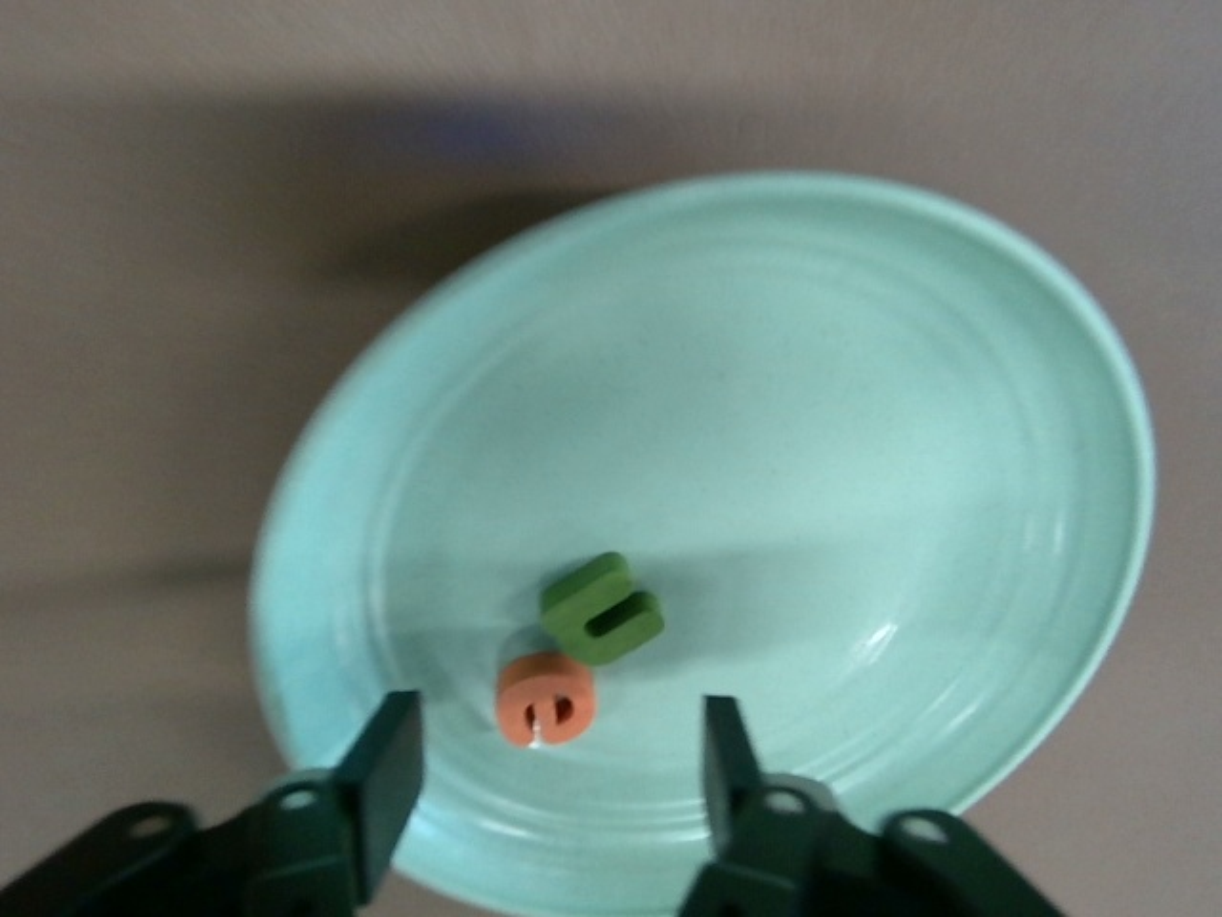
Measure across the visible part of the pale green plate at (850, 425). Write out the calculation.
True span ~ 18.6 cm
Edge pixels: (263, 690), (1135, 380)
Span in pixels = sqrt((1135 - 263)**2 + (690 - 380)**2) = 925 px
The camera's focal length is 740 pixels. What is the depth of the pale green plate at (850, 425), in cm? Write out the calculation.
Depth = focal length * true span / span in pixels = 740 * 18.6 / 925 = 14.9 cm
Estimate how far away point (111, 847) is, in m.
0.10
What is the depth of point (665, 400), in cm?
15.5
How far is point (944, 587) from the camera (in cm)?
18.8
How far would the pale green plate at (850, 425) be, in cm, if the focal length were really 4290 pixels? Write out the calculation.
Depth = focal length * true span / span in pixels = 4290 * 18.6 / 925 = 86.3 cm
